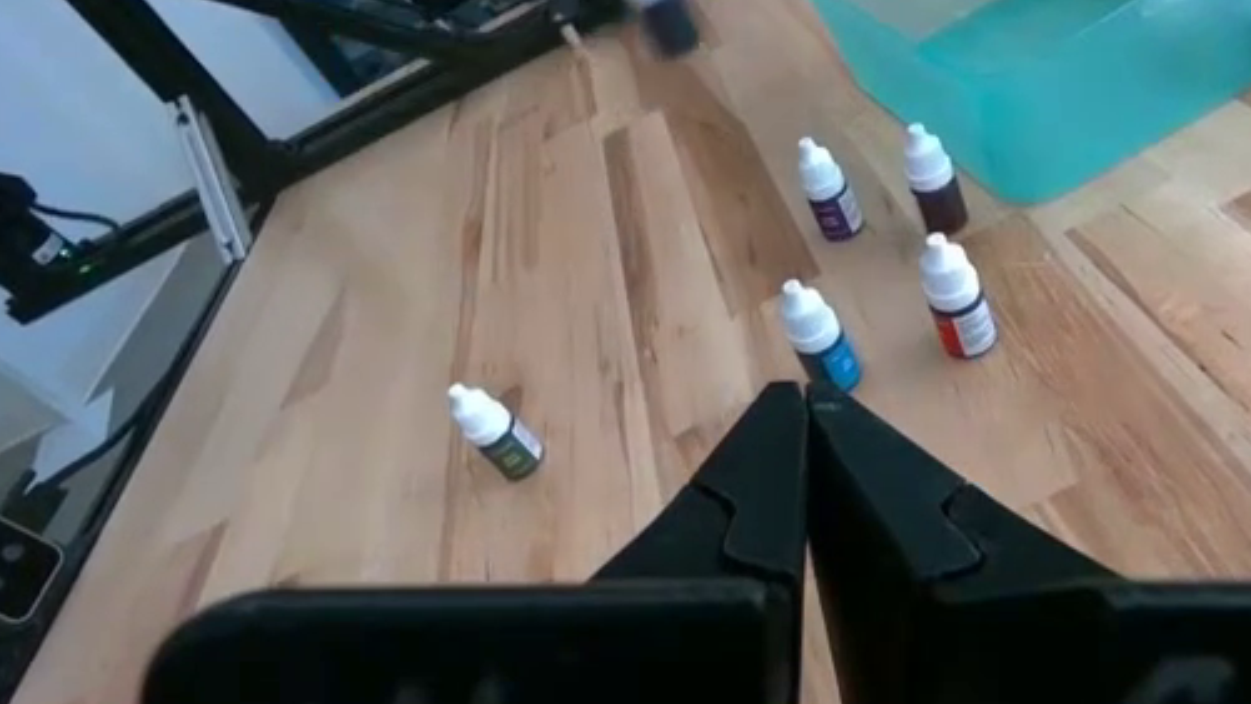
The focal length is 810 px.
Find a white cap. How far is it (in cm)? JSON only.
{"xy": [810, 320], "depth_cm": 27.3}
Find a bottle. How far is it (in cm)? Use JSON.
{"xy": [500, 435], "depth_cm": 31.4}
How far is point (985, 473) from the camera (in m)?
0.25
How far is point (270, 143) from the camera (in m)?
0.72
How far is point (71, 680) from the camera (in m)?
0.35
